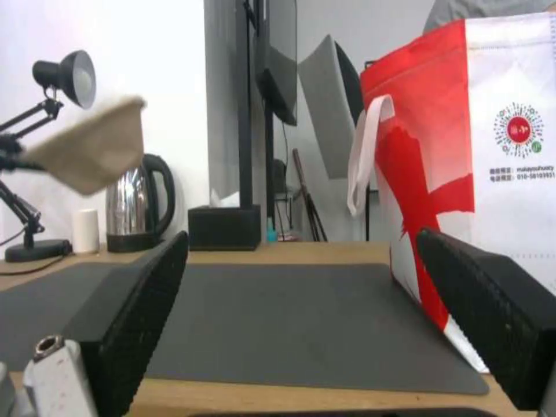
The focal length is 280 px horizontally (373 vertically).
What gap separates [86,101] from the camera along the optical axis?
82.9 centimetres

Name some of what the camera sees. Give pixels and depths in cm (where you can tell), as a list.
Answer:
- bag [480, 174]: 29.5 cm
- bowl [93, 153]

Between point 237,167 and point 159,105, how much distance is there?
366 mm

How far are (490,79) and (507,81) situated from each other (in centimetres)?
1.7

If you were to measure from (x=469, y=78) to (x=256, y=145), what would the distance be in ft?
3.709

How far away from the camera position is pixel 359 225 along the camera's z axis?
3.321 metres

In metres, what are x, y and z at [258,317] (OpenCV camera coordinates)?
(-0.034, 0.122, 0.435)

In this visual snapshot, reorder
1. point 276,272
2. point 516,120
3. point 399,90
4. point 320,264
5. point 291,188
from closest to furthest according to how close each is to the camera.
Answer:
point 516,120 → point 399,90 → point 276,272 → point 320,264 → point 291,188

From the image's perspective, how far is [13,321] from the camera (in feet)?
1.474

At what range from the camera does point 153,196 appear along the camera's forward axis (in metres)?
0.899

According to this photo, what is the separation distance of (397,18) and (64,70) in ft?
9.421

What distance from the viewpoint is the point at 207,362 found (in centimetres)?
33.1

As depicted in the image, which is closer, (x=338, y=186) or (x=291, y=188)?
(x=291, y=188)

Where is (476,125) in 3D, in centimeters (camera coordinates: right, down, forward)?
(20.9, -6.9, 29.8)

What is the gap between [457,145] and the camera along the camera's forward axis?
30.6 centimetres

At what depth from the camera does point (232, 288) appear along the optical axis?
0.551m

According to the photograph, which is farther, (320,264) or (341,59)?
(341,59)

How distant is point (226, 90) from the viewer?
1093 millimetres
